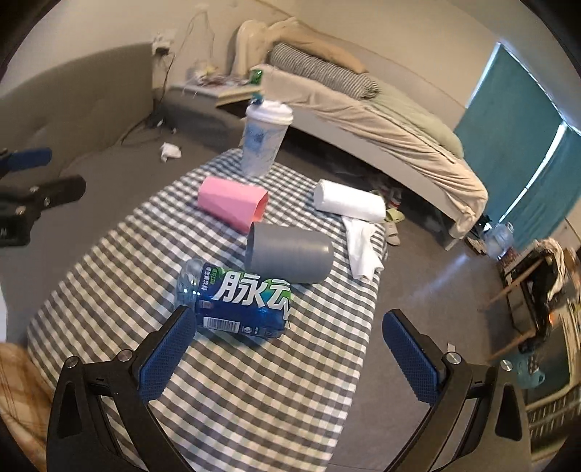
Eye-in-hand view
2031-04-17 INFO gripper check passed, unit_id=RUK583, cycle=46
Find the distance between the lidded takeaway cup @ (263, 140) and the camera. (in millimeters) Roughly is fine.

Estimated at 362 millimeters.

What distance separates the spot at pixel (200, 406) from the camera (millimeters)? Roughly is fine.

Looks like 166 millimeters.

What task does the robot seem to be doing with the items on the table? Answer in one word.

Grasping

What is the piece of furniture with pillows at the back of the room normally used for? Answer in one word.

Sleeping

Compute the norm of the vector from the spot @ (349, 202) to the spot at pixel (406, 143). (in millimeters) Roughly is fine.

They're about 1177 millimeters apart.

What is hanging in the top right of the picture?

A teal curtain

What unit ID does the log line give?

The unit ID in the log line is RUK583.

